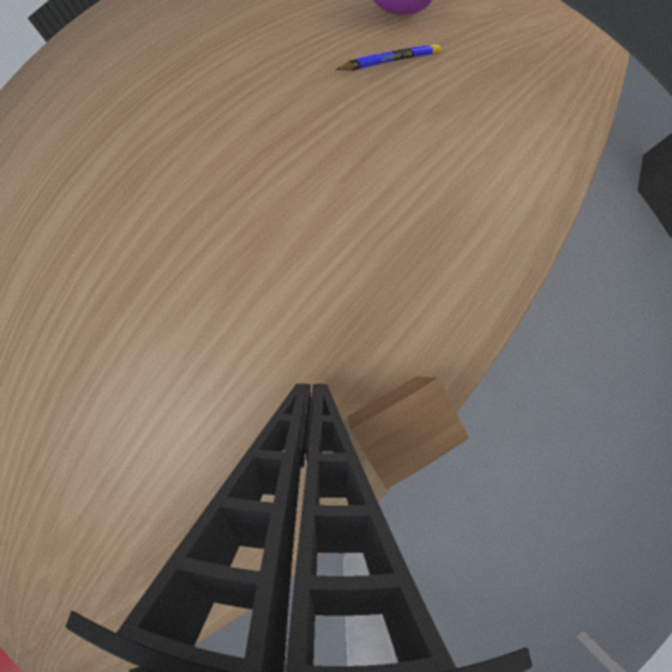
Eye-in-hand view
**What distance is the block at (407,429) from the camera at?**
Roughly 11.4 cm.

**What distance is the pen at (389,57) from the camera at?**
Roughly 16.8 cm.

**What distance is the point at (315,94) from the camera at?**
Roughly 17.0 cm.

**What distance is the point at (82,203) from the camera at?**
Roughly 16.2 cm.

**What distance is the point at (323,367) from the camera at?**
Roughly 15.0 cm.

